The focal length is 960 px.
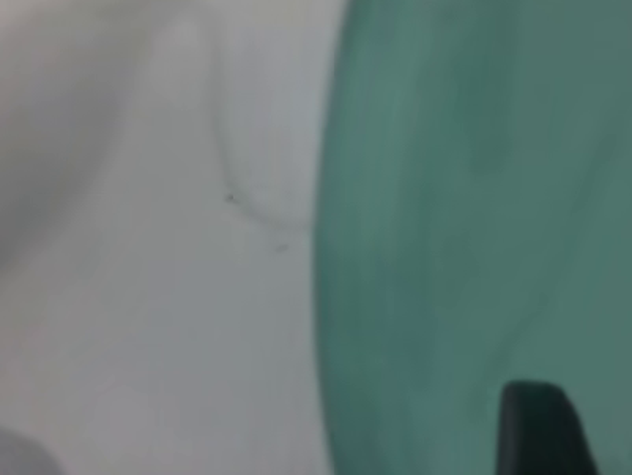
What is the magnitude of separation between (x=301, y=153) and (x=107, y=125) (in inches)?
4.41

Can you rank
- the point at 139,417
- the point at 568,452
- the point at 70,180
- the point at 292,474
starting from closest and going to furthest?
the point at 568,452 → the point at 292,474 → the point at 139,417 → the point at 70,180

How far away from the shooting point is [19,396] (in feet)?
1.418

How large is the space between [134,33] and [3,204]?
0.105 meters

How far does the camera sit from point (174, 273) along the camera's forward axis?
40.6 cm

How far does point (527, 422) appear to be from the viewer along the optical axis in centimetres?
11.1

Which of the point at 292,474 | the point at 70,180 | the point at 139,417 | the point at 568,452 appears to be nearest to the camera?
the point at 568,452

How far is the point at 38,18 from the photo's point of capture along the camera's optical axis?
49.8 cm

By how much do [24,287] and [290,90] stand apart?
159mm

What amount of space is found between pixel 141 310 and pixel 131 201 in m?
0.052

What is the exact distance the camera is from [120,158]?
1.447ft

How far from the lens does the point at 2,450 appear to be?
430 mm

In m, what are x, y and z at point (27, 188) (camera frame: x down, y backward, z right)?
(-0.024, -0.467, -0.139)

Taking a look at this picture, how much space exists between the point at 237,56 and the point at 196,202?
0.223ft

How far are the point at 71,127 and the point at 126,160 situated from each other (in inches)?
1.71

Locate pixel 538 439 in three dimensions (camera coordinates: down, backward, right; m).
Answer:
(0.022, -0.107, 0.024)

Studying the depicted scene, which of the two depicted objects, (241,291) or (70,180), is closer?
(241,291)

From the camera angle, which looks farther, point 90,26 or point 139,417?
point 90,26

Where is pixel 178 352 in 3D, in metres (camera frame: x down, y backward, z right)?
(0.047, -0.394, -0.056)

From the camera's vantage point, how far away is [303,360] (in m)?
0.363

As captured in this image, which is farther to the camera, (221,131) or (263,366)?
(221,131)

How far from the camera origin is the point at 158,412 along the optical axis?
15.40 inches

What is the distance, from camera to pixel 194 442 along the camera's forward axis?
1.240 feet
